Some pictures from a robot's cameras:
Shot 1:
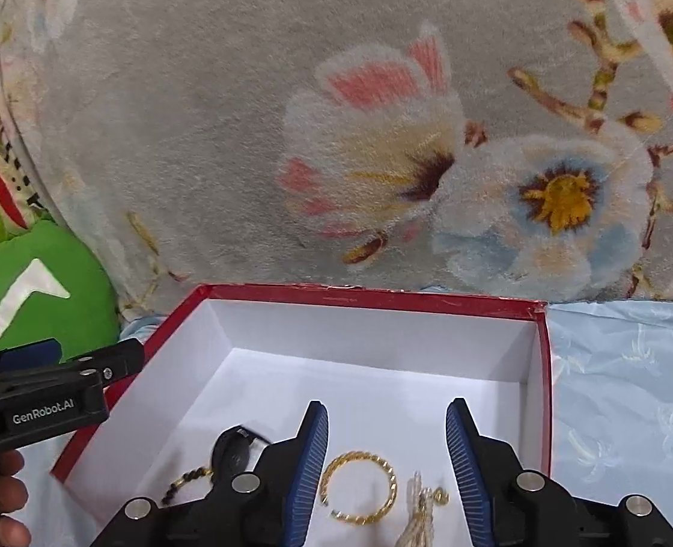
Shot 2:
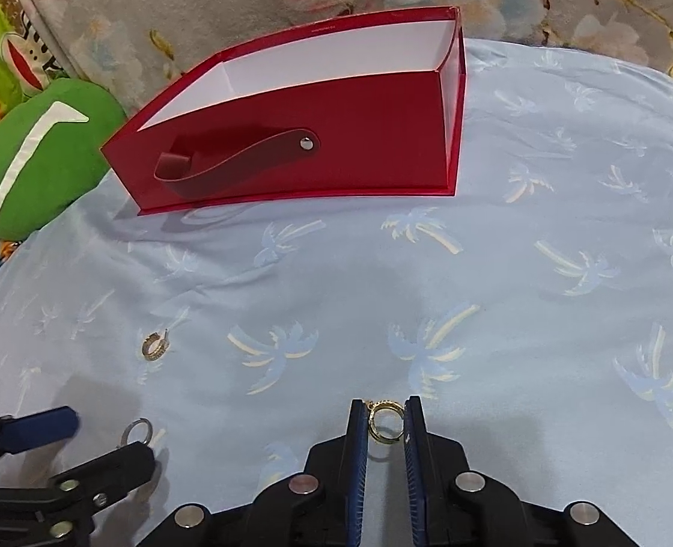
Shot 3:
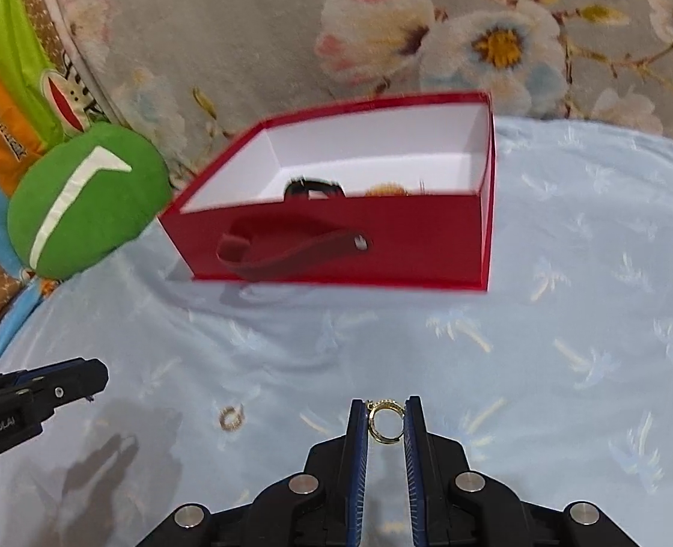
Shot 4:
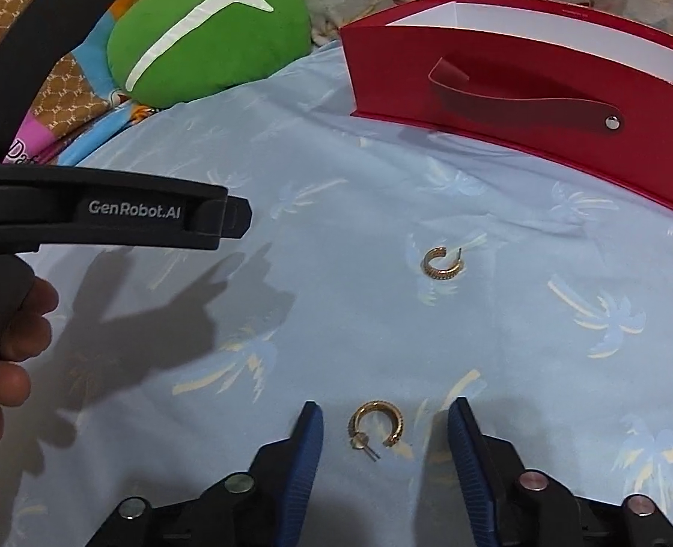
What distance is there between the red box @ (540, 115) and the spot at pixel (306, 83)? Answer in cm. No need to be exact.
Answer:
33
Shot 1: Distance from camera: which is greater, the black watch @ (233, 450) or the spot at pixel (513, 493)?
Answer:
black watch @ (233, 450)
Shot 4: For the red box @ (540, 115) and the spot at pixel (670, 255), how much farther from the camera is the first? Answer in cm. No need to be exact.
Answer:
5
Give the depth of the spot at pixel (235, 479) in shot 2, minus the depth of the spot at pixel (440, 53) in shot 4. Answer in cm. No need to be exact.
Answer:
-11
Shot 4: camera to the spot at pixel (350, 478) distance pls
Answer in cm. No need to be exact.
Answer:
11
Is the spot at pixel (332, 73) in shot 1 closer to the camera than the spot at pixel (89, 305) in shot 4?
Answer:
No
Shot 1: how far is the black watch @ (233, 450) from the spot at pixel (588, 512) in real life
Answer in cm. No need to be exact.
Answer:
26
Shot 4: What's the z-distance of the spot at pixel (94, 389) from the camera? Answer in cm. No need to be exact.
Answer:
15
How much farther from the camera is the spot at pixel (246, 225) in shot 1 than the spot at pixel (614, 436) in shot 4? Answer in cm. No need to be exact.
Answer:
30
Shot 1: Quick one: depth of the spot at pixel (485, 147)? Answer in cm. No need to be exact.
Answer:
28
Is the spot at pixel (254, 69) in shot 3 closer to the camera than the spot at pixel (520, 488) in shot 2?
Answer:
No
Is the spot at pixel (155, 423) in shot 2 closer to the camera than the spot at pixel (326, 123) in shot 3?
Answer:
Yes
